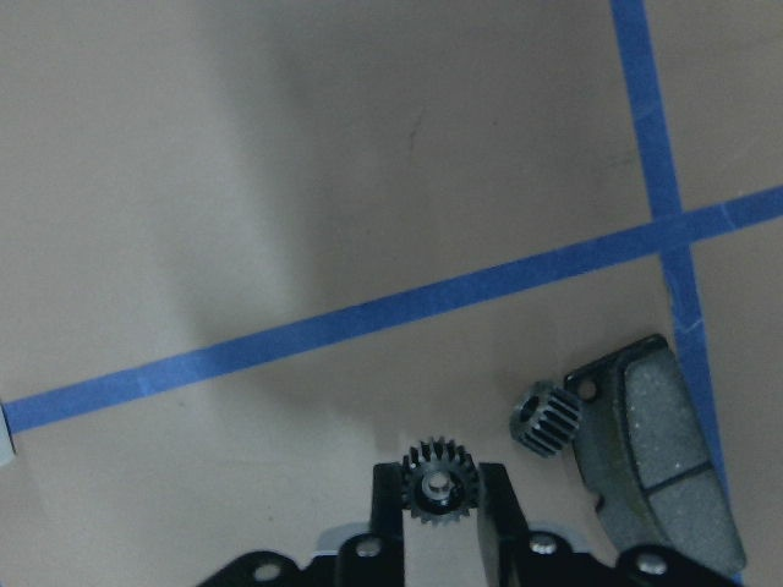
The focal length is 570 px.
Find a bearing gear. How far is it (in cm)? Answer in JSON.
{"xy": [438, 470], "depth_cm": 15.0}
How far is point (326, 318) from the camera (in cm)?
17.5
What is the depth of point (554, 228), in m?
0.175
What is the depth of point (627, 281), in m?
0.180
